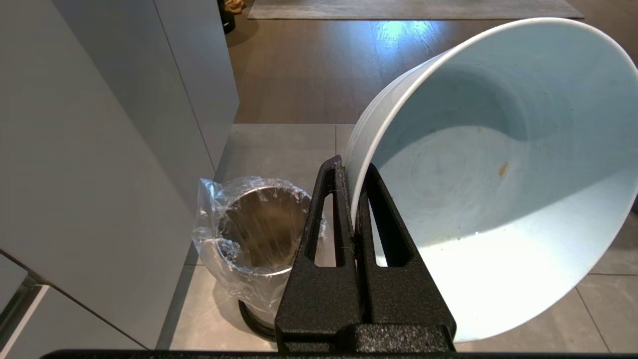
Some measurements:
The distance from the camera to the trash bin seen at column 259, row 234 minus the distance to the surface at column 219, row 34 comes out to -0.268 m.
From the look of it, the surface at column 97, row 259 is 0.472 m from the camera.
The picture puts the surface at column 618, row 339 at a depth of 0.724 m.
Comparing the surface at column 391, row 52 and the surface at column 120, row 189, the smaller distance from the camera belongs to the surface at column 120, row 189.
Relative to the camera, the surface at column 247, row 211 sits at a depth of 0.643 m.
